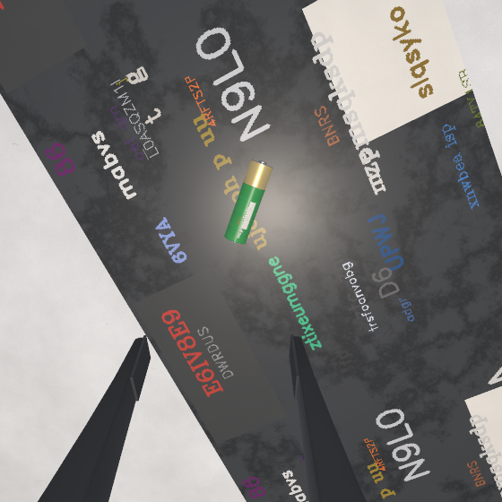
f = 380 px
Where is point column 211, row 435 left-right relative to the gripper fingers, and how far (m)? left: 0.019 metres
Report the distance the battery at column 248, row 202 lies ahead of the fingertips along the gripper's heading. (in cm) 11.8 centimetres
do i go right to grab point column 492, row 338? yes
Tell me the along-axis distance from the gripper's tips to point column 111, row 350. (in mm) 105 millimetres
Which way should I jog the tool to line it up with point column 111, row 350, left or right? left
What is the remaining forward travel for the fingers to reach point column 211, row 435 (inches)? 3.2 inches
